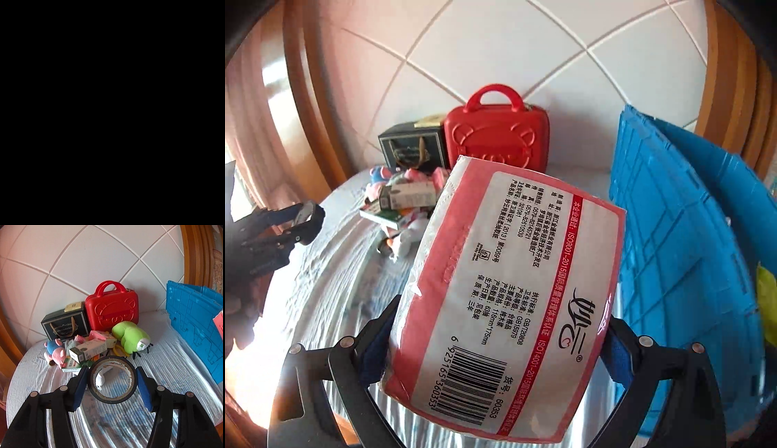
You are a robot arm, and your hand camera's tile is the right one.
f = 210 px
- nearer item, the surface at [679, 215] vs the surface at [452, 298]: surface at [452, 298]
- the surface at [352, 100] distance from the surface at [597, 328] (inches): 42.0
- measured depth of the surface at [352, 100] (inches): 24.6
- how much farther the surface at [588, 70] is than the surface at [597, 328] (inches): 15.5
- the surface at [626, 139] z distance from camera (inches): 14.5
- the surface at [474, 336] distance from viewpoint (inches): 3.0
- dist the surface at [452, 298] to the surface at [588, 70] (inches): 28.7
